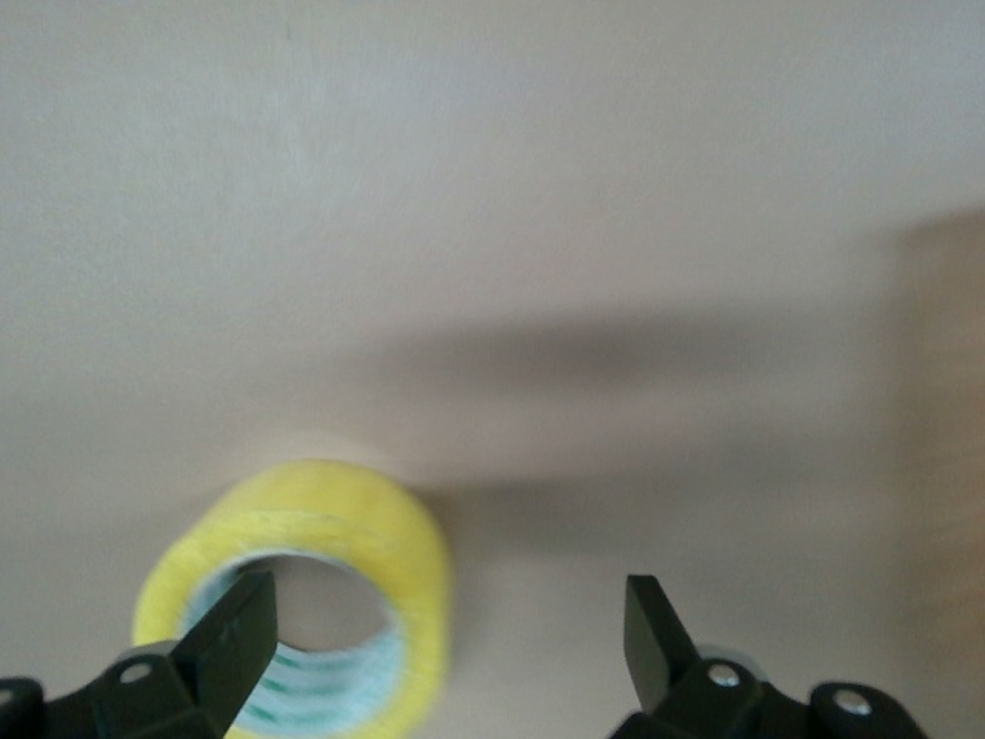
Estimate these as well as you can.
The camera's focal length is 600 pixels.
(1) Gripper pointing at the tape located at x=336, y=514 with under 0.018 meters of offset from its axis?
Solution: no
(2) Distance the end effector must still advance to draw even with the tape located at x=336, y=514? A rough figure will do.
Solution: about 4 centimeters
